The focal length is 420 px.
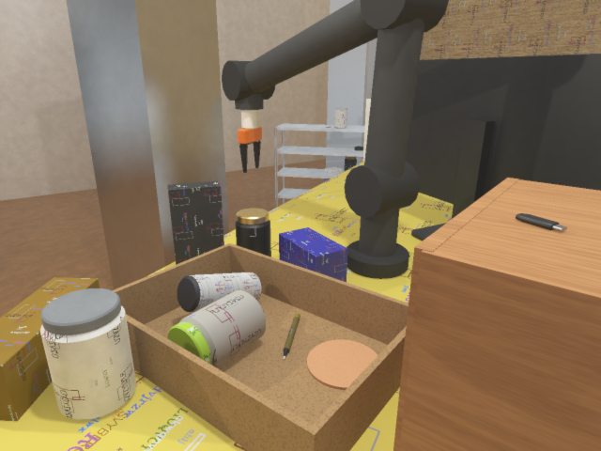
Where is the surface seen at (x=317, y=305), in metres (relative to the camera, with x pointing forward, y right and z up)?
(0.670, 0.028, -0.128)

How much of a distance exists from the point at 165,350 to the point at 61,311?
4.70 inches

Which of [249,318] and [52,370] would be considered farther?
[249,318]

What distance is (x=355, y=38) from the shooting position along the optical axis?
758 mm

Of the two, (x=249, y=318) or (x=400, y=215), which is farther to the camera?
(x=400, y=215)

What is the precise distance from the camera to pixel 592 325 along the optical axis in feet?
0.761

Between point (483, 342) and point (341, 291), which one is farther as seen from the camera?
point (341, 291)

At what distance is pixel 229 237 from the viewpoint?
1009mm

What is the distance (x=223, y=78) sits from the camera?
1.093 metres

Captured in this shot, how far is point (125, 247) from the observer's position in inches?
73.02

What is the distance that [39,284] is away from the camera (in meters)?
2.121

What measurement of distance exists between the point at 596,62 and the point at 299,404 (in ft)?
2.283

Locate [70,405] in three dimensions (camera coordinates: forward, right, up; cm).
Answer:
(46.3, -25.2, -19.8)

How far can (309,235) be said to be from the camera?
2.664 ft

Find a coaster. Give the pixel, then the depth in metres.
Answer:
(339, 362), 0.562 metres

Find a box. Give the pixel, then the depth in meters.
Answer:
(314,253), 0.731 meters

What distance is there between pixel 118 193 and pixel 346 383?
1.526m

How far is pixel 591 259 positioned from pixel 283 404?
14.12 inches

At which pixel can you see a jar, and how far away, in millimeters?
[221, 328], 530 millimeters

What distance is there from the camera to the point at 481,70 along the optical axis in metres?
0.869
